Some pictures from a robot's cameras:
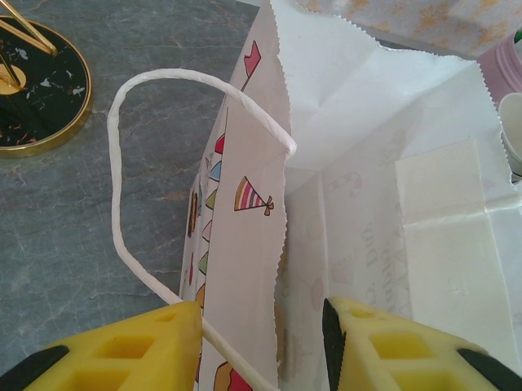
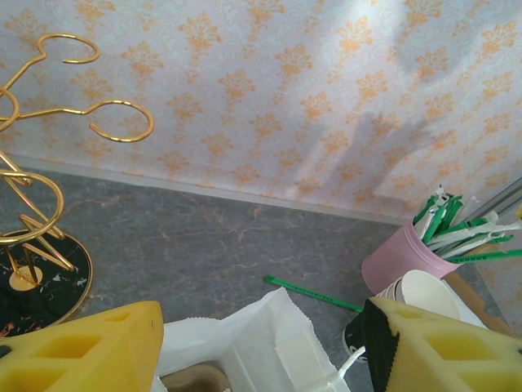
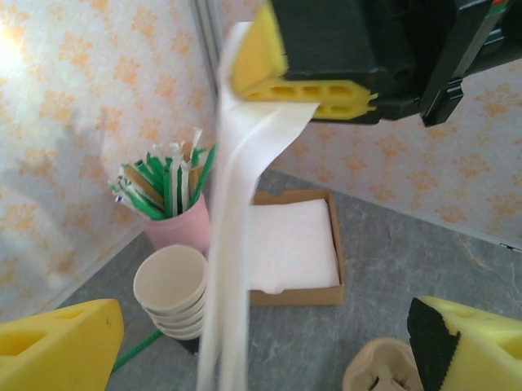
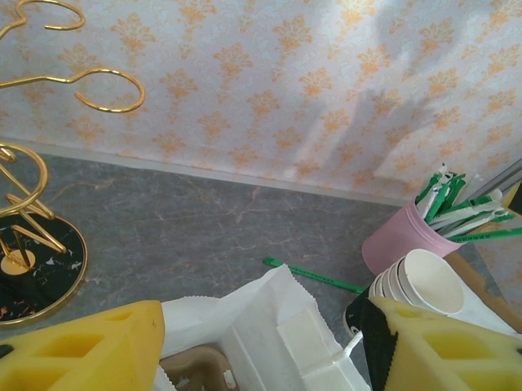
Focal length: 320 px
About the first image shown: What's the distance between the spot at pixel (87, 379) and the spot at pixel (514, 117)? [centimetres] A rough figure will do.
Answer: ~40 cm.
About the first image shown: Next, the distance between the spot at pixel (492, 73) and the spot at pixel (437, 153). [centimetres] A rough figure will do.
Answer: ~35 cm.
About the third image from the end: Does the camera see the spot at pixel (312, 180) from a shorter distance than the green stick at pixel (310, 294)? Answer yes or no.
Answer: No.
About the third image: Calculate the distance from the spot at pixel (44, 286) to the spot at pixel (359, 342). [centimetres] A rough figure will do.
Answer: ~55 cm.
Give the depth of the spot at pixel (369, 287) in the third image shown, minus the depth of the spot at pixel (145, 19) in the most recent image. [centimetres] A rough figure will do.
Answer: 9 cm.
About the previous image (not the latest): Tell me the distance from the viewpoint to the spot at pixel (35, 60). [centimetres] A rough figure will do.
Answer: ~47 cm.
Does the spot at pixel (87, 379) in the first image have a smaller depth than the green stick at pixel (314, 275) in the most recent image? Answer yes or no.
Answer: Yes.
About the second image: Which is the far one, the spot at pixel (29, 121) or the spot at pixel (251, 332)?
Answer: The spot at pixel (29, 121).
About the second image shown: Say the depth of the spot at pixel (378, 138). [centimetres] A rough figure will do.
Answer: ~62 cm.
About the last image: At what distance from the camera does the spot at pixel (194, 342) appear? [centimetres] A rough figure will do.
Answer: ~35 cm.
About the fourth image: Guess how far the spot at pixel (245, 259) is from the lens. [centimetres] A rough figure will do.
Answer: ~54 cm.
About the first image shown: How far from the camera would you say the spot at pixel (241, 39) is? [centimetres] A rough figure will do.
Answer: ~46 cm.
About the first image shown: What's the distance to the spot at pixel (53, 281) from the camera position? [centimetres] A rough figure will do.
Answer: ~30 cm.
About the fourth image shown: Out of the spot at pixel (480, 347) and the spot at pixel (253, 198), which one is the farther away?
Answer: The spot at pixel (253, 198).
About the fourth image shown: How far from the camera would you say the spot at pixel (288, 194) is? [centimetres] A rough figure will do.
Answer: ~67 cm.
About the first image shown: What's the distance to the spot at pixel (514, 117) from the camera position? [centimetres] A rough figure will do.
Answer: ~32 cm.
